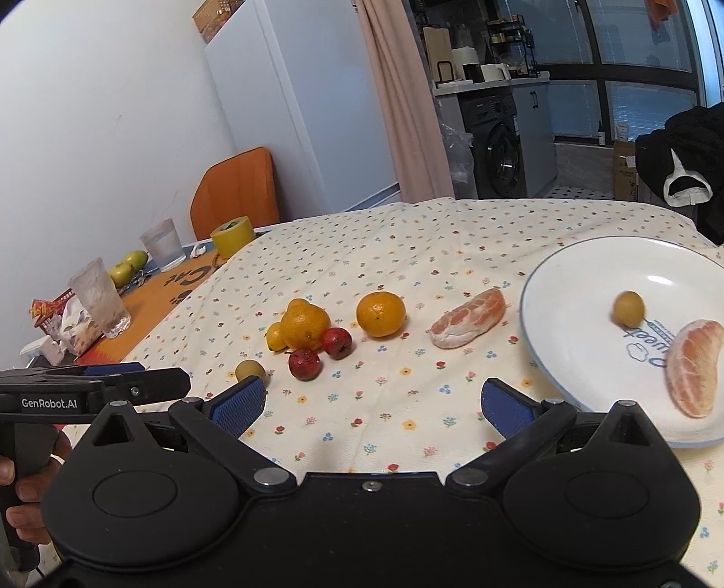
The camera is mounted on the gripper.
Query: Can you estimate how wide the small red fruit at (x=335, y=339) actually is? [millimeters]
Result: 24 mm.
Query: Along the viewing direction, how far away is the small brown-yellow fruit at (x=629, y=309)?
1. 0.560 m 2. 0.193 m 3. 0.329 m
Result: 2. 0.193 m
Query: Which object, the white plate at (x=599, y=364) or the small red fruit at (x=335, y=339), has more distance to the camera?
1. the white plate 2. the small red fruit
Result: 2. the small red fruit
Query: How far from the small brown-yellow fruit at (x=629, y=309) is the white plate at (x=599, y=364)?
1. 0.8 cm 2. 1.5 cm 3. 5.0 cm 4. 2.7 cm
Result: 3. 5.0 cm
